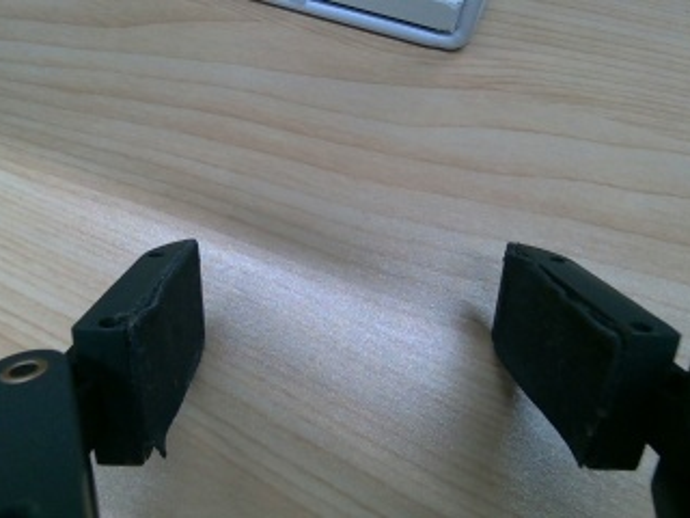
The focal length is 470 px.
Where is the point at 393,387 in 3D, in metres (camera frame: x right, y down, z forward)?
(0.010, 0.028, 0.102)

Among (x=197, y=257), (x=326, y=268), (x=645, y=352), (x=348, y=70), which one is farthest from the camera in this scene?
(x=348, y=70)

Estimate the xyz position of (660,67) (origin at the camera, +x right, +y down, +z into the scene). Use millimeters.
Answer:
(101, -62, 158)

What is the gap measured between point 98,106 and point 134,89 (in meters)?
0.012

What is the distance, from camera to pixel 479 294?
114 millimetres

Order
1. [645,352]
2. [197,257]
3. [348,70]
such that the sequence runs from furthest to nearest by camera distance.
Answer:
[348,70]
[197,257]
[645,352]

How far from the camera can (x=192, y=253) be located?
0.289 feet

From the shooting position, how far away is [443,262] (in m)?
0.117

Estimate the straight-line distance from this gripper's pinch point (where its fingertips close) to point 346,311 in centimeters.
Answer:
0.7

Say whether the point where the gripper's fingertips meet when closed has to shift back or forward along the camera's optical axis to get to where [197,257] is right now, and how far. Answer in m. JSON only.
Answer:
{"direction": "back", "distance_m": 0.023}

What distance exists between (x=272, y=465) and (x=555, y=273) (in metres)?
0.064

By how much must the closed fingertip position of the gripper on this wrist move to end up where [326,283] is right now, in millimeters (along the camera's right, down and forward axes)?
(-5, -1, 0)

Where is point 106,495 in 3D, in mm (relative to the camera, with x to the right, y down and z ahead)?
(-46, 46, 87)

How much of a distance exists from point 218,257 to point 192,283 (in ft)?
0.091

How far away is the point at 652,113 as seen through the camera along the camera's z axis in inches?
5.80

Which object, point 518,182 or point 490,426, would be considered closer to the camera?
point 490,426

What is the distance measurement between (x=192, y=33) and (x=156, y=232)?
0.253 ft

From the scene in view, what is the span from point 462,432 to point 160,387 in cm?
6.2

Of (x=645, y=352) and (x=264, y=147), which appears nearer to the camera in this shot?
(x=645, y=352)

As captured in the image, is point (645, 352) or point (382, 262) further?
point (382, 262)

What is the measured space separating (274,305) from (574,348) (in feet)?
0.205

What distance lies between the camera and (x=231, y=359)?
0.102 m

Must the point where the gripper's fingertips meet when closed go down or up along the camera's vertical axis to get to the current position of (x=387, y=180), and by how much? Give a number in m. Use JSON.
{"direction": "up", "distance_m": 0.028}

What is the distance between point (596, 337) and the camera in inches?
2.66

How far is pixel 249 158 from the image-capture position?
12.9 centimetres

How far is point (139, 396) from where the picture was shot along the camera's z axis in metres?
0.064

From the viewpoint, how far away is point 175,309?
0.255 feet
